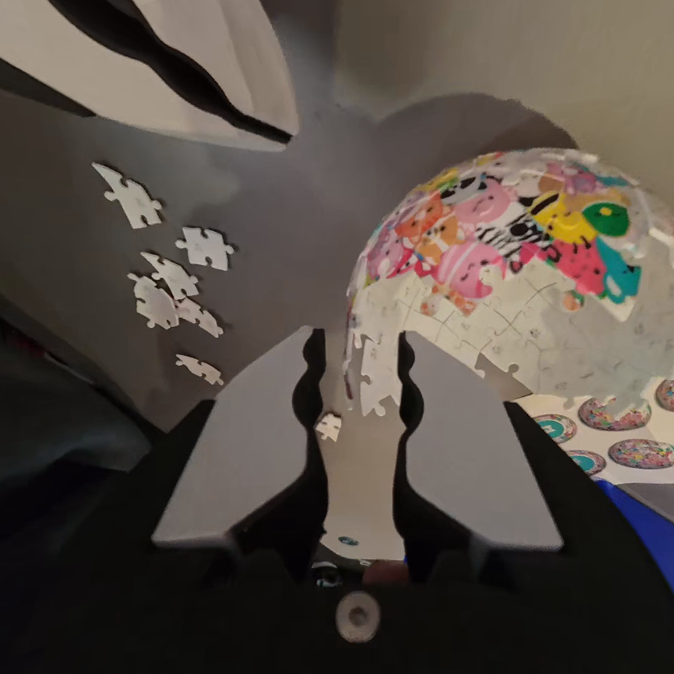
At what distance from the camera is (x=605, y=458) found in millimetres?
289

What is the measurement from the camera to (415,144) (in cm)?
18.3

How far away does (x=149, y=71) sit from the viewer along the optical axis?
0.11 meters

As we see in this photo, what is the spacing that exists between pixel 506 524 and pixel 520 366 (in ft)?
0.20

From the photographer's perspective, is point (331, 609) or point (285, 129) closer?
point (331, 609)

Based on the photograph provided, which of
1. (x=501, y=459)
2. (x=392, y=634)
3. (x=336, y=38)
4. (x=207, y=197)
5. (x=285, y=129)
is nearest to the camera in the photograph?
(x=392, y=634)

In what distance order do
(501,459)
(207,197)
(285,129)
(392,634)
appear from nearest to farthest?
(392,634) → (501,459) → (285,129) → (207,197)

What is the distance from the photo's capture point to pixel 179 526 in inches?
2.49

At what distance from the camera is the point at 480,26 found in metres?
0.15

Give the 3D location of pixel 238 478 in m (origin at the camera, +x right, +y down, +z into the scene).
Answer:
(-0.019, 0.029, 0.072)

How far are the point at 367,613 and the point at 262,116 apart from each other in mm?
130

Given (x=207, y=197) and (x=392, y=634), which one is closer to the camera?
(x=392, y=634)

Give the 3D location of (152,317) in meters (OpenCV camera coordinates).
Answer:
(-0.151, -0.013, 0.317)

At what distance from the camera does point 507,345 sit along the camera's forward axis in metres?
0.10

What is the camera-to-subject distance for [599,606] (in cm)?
4.8

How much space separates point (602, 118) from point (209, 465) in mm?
201

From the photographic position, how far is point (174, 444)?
81 mm

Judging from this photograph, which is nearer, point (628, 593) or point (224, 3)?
point (628, 593)

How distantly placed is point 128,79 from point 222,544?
12.1 cm

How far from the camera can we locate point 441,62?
0.529 ft

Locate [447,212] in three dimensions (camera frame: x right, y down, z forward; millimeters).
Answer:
(34, -36, 110)

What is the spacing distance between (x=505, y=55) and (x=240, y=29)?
0.11 metres
